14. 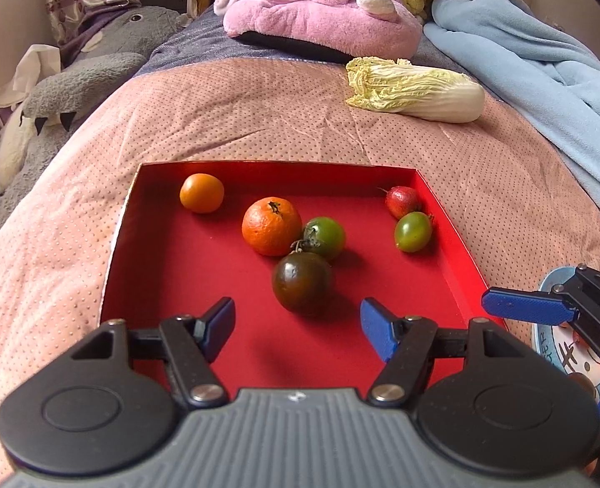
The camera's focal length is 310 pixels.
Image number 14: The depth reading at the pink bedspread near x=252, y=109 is 12.9 inches.
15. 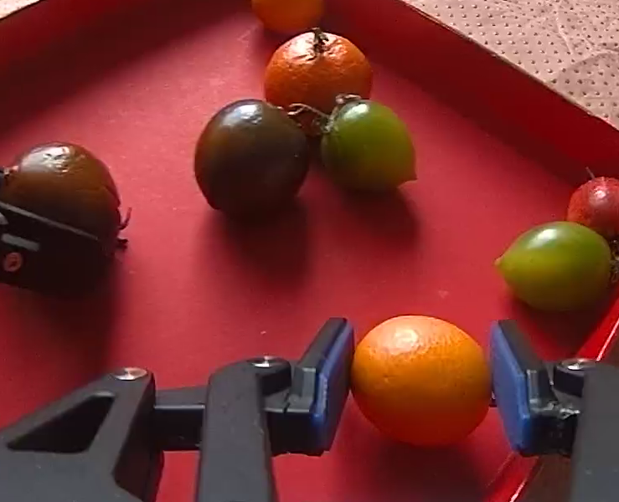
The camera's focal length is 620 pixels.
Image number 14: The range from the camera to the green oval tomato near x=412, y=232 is 8.9 inches.
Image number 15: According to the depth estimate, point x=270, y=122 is 7.6 inches from the camera.
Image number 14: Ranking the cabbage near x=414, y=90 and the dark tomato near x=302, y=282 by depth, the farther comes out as the cabbage.
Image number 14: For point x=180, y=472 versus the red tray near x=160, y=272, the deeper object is the red tray near x=160, y=272.
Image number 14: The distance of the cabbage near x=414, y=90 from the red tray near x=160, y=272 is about 14.3 inches.
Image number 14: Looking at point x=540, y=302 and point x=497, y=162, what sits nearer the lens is point x=540, y=302.
